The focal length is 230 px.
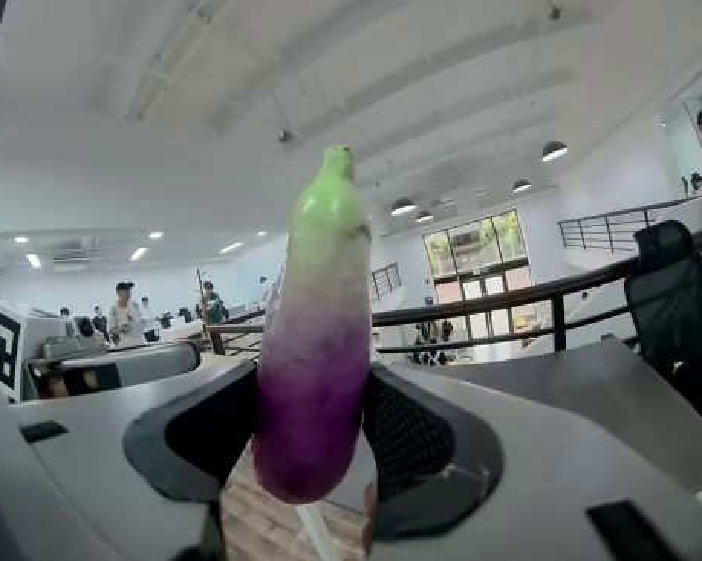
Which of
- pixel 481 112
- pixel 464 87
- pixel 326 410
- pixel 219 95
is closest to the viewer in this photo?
pixel 326 410

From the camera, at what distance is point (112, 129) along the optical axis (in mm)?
1351

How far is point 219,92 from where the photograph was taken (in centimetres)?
196.9

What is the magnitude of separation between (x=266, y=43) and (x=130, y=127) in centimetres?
184.3

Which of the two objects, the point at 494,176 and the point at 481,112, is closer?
the point at 481,112

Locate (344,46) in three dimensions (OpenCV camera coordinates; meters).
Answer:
(0.043, -2.783, 1.969)

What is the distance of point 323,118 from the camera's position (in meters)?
3.359

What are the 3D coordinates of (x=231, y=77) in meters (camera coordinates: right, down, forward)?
(-1.311, -2.350, 1.828)

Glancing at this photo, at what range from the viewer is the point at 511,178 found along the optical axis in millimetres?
6281

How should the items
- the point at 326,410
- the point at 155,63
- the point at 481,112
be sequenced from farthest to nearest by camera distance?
the point at 481,112 > the point at 155,63 > the point at 326,410

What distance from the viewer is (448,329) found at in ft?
27.912

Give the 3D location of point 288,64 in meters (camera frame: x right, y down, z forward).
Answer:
(-0.639, -2.483, 1.923)

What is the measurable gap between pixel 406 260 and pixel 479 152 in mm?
4373

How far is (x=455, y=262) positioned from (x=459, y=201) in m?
2.292

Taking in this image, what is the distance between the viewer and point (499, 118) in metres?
4.027

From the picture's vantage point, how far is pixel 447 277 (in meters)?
8.478

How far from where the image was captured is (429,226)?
818.7 cm

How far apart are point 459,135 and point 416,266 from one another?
4769 millimetres

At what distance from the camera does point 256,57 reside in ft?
5.550

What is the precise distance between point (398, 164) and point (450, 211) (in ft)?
9.076

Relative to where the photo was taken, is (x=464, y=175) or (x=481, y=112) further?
(x=464, y=175)

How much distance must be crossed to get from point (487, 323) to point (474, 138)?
6474 mm

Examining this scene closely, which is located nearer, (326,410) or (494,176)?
(326,410)
